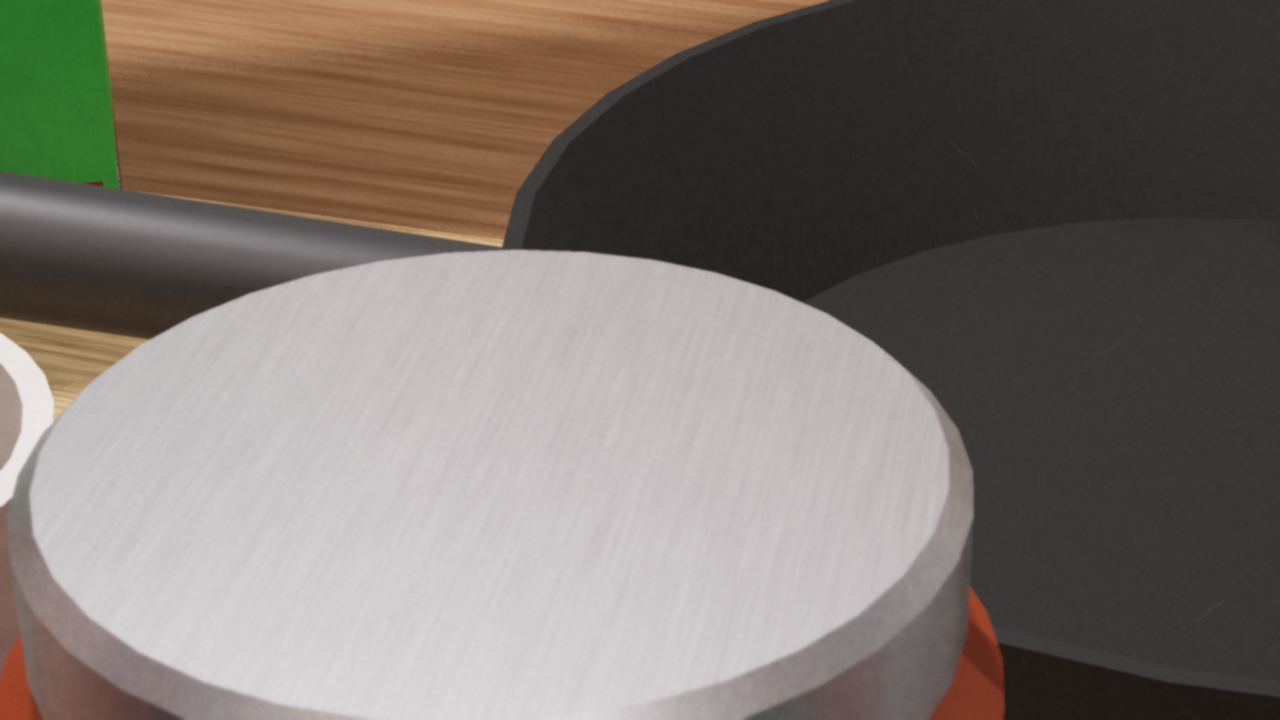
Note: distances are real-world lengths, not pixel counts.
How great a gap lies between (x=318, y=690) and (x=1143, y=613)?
0.226 m

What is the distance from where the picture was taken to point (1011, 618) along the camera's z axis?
387 mm

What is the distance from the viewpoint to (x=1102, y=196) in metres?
0.503

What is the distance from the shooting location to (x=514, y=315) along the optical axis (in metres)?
0.231

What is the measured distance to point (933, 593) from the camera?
7.71 inches

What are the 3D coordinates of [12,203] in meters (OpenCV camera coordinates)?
(-0.091, -0.023, 0.391)

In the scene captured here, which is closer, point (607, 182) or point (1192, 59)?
point (607, 182)

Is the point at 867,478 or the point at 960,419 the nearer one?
the point at 867,478

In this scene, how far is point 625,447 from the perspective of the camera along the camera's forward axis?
0.211 metres

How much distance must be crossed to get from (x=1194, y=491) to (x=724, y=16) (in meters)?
0.228

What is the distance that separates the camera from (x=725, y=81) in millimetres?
472

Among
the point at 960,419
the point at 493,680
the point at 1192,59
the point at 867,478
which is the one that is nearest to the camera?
the point at 493,680

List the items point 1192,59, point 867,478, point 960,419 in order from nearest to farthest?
point 867,478
point 960,419
point 1192,59

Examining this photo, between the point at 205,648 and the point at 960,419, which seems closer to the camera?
the point at 205,648

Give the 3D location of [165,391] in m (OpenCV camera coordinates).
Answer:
(-0.039, 0.003, 0.220)

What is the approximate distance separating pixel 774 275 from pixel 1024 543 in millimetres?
86

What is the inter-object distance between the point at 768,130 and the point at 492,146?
0.090 m

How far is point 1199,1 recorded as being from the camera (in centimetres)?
50.4

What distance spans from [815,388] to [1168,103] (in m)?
0.302

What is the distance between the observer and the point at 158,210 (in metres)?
0.395

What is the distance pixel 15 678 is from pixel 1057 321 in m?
0.282

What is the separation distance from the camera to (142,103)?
571mm

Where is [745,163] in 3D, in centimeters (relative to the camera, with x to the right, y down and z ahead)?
(1.9, -3.5, 47.2)
